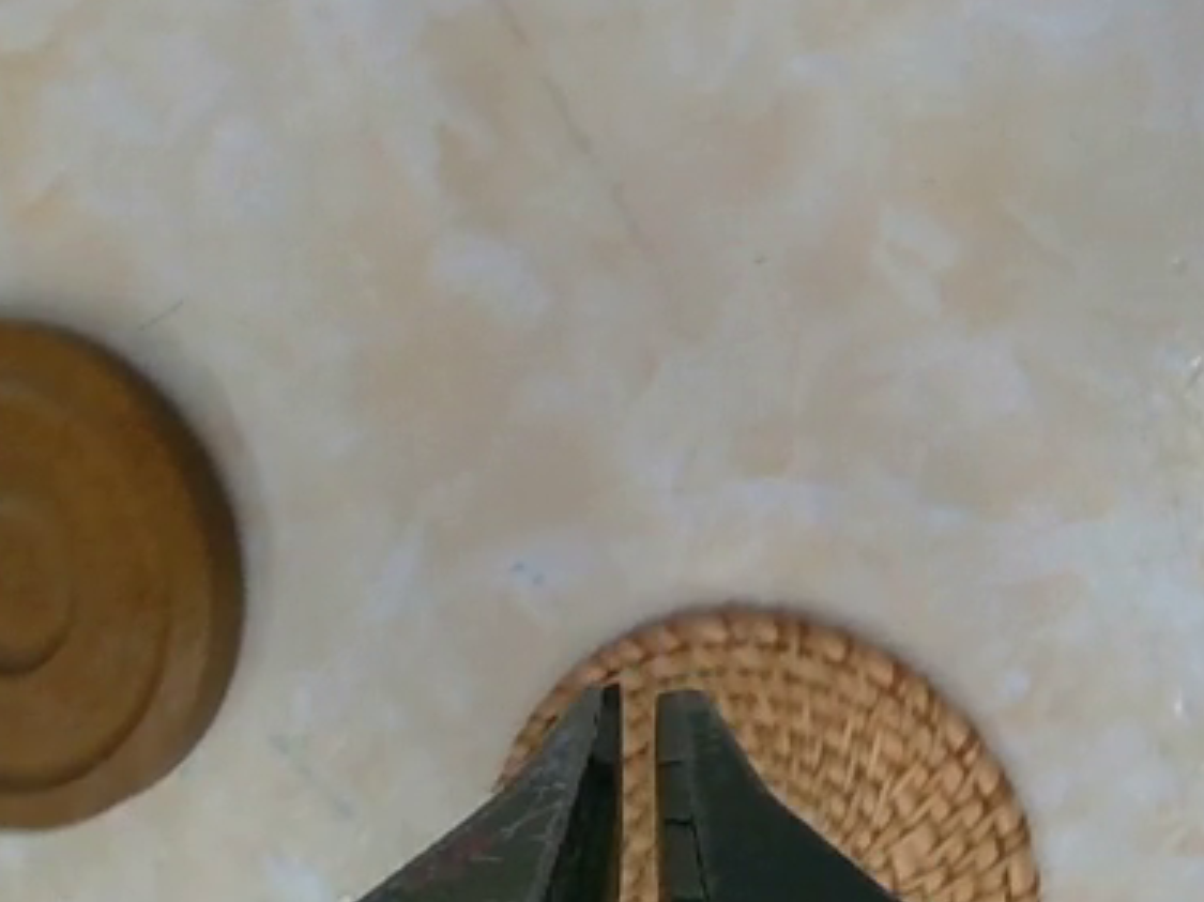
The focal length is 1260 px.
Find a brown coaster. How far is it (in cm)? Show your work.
Pixel: (11, 563)
Edges: (11, 322), (11, 826)
Apparent size = 826 - 322 = 504 px
Real size ≈ 10.7 cm
Distance = focal length × real size / apparent size = 1260 × 10.7 / 504 = 26.8 cm
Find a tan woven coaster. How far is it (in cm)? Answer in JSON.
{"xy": [846, 730], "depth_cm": 23.4}
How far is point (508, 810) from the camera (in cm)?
10.2
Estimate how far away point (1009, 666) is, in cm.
22.7
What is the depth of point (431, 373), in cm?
24.6
